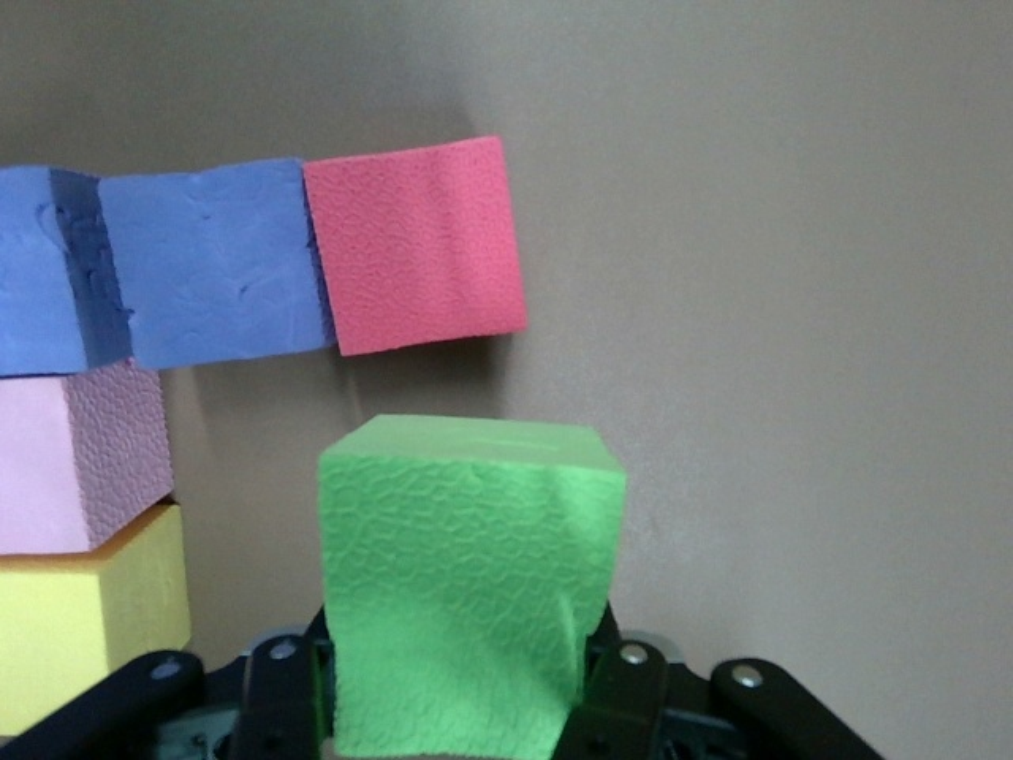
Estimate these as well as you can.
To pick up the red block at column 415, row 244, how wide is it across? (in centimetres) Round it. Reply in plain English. I'd estimate 6 cm.
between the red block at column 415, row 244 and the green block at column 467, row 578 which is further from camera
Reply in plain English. The red block is further.
